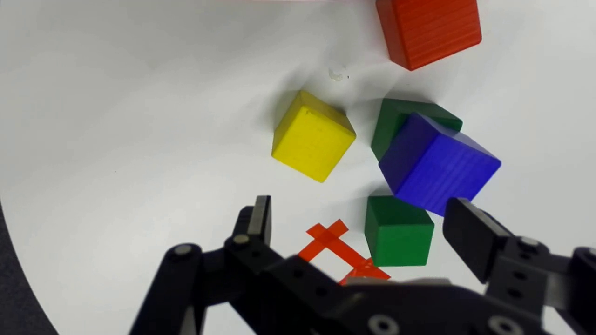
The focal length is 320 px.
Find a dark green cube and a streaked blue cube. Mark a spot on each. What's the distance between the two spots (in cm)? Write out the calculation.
Dark green cube: at (400, 224), depth ≈ 28.3 cm
Streaked blue cube: at (437, 166), depth ≈ 20.2 cm
Difference across the image ≈ 5.2 cm
Depth difference = 28.3 − 20.2 = 8.1 cm
Total distance = √(difference across the image² + depth difference²) = √(5.2² + 8.1²) = 9.6 cm
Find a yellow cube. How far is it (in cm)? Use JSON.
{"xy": [315, 135], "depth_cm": 24.2}
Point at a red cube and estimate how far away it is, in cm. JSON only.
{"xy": [431, 27], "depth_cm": 20.9}
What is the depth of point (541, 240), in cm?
35.1
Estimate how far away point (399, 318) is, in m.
0.072
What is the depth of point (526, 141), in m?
0.298
